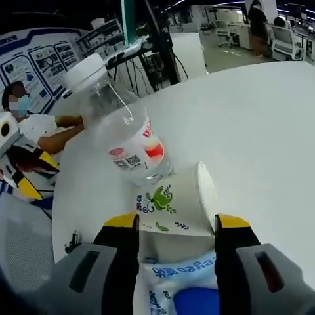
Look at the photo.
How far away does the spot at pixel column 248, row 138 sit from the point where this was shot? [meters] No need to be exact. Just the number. 0.18
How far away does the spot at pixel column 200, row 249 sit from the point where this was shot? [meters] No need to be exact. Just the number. 0.13
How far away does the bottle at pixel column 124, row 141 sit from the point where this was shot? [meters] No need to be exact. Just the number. 0.11
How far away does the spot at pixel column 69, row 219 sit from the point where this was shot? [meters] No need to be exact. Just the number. 0.22
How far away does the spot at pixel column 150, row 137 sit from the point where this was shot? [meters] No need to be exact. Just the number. 0.13
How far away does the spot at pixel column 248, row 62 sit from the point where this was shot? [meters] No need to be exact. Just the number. 1.74
